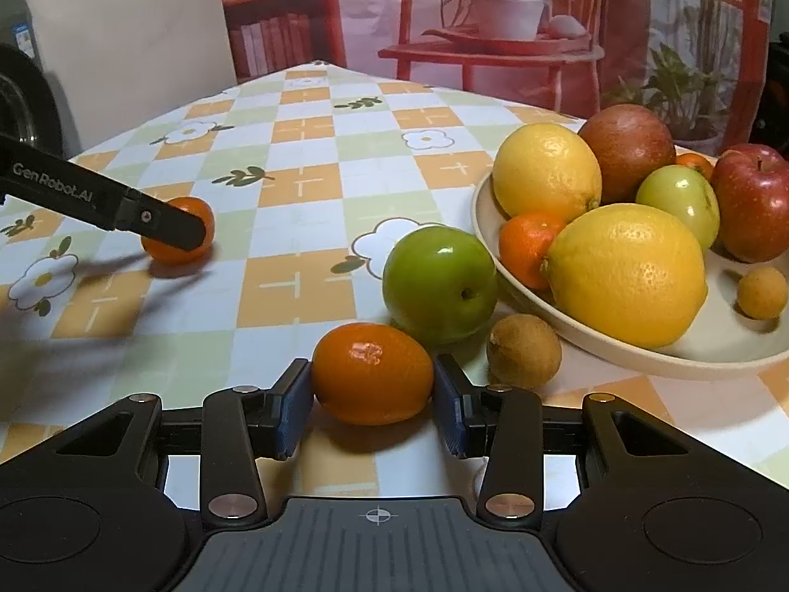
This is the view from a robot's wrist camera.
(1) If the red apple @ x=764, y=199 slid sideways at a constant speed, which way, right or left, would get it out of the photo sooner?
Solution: right
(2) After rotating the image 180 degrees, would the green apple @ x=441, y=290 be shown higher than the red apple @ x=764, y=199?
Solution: yes
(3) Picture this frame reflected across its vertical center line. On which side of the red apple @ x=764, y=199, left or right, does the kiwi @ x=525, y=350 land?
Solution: right
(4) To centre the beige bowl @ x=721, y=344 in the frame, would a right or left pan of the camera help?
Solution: right
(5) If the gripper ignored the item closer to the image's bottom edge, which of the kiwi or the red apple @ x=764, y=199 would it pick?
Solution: the red apple
